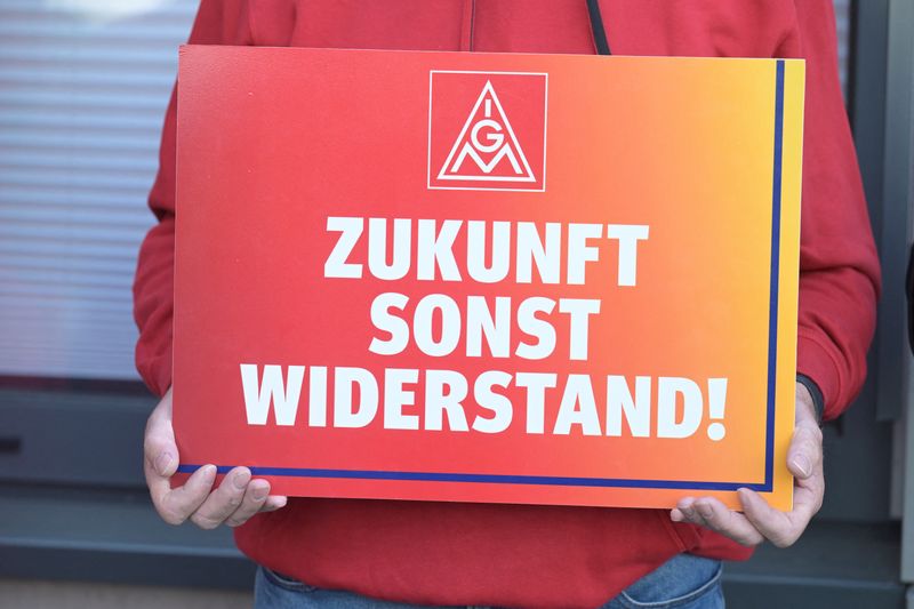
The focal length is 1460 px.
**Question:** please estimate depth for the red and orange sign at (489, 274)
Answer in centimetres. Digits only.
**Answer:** 117.5

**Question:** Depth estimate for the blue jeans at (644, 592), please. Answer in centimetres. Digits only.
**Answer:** 126.0

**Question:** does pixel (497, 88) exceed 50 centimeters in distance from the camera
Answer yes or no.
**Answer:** Yes

